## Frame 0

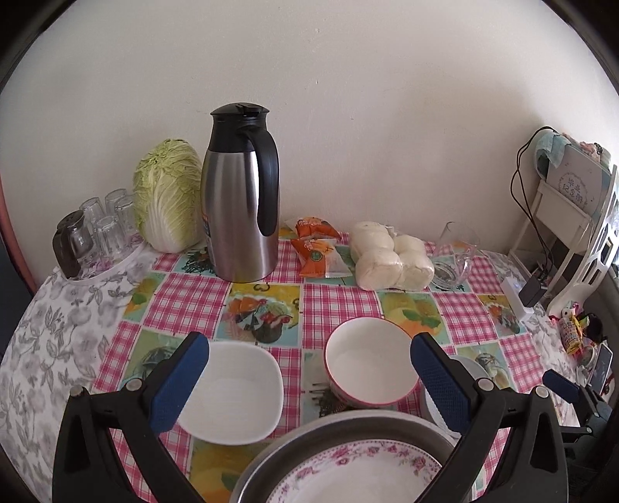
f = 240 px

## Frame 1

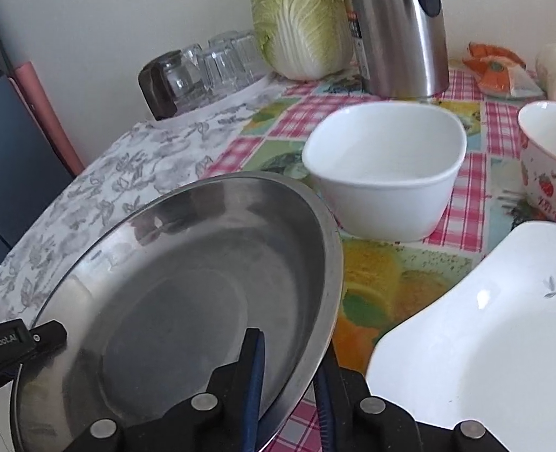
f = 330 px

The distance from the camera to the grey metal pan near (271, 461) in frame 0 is 14.7 centimetres.
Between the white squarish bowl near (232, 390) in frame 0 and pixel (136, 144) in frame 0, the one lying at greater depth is pixel (136, 144) in frame 0.
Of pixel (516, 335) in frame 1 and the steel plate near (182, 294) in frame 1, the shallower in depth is pixel (516, 335) in frame 1.
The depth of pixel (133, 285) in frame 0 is 34.3 centimetres.
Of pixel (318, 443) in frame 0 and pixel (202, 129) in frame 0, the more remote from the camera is pixel (202, 129) in frame 0.
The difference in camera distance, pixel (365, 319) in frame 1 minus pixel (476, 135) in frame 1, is -9.6 centimetres.
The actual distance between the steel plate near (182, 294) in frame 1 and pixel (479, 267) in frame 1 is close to 17.6 centimetres.
